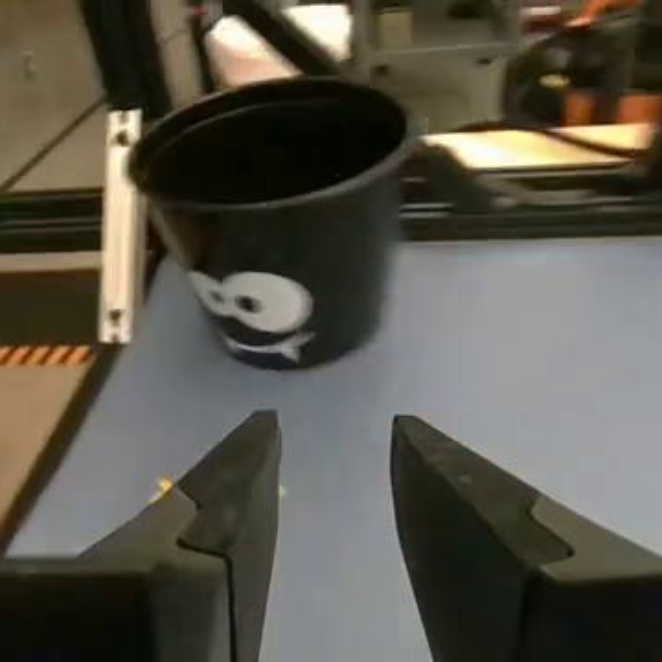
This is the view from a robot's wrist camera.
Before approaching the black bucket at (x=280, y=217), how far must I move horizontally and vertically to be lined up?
1.3 cm to the left / 1.2 cm up.

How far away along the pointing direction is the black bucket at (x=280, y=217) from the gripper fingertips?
16.5 cm.

